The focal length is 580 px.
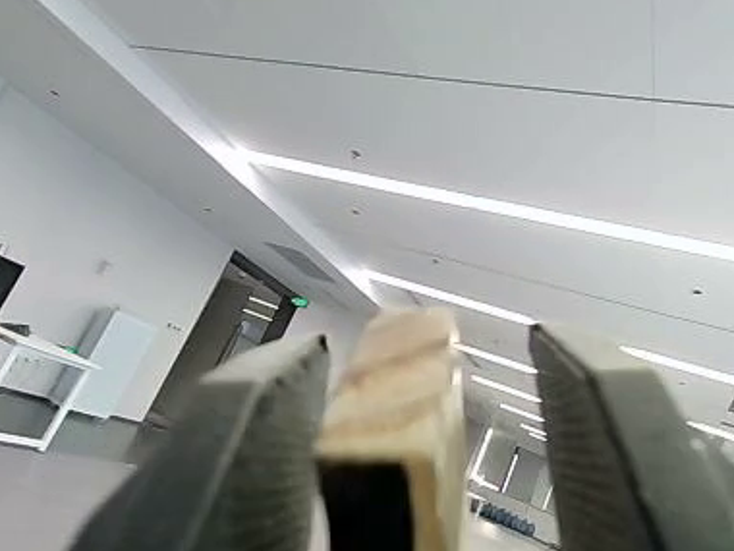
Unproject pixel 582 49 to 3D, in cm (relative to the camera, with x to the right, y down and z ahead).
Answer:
(77.6, -80.8, 214.2)

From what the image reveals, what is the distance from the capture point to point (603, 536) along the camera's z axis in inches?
2.56

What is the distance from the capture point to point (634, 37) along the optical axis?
2008 mm

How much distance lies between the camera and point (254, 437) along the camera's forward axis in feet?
0.213

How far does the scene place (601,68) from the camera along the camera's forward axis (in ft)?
7.136

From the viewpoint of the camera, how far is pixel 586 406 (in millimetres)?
70

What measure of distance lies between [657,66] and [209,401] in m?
2.370

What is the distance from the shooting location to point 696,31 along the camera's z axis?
1887 mm

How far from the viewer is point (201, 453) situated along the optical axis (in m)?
0.061

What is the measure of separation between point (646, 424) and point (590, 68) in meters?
2.407

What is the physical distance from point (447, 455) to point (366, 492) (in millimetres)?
12

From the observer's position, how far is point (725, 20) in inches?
71.44

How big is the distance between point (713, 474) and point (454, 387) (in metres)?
0.034

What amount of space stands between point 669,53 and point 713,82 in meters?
0.189

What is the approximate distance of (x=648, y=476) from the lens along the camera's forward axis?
0.192ft

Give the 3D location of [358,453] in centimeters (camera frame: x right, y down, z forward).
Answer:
(-0.1, 2.2, 7.0)

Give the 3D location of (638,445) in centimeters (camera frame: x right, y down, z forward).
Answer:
(3.0, 1.9, 6.2)
